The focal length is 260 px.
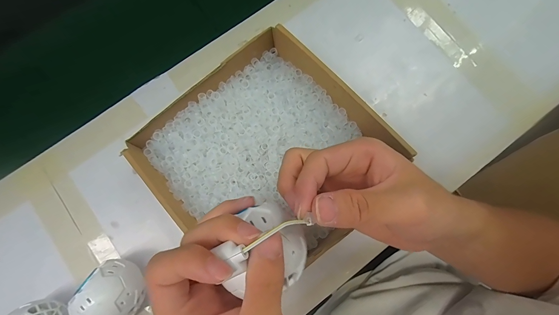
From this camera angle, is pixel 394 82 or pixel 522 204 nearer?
pixel 394 82

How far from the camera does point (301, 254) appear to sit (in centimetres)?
17.0

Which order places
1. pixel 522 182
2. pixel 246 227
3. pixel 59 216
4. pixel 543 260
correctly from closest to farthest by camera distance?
pixel 246 227
pixel 543 260
pixel 59 216
pixel 522 182

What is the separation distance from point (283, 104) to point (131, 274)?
0.24 metres

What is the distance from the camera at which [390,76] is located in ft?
1.11

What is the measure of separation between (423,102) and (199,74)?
29.0 centimetres

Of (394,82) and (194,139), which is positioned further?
(394,82)

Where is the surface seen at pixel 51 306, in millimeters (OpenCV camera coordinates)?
(-227, 148, 259)

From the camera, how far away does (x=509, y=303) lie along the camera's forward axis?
0.865 ft

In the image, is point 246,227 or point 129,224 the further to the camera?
point 129,224

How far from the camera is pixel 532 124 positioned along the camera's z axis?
1.058 ft

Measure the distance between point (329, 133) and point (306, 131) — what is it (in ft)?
0.09

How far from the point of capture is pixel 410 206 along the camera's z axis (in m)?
0.15

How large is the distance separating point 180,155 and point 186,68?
0.14m

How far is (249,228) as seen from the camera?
143 millimetres

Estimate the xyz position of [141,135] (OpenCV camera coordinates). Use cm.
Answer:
(-14.2, -2.2, 26.8)

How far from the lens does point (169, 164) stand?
0.894 feet

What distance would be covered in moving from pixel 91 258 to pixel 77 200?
0.07 metres

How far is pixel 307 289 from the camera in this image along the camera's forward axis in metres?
0.43

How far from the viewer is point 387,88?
1.099 feet

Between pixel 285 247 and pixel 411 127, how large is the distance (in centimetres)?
24.7

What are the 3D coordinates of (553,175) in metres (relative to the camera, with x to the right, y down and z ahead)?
(0.362, 0.024, 0.344)

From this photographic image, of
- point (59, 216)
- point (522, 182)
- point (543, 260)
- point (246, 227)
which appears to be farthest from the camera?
point (522, 182)
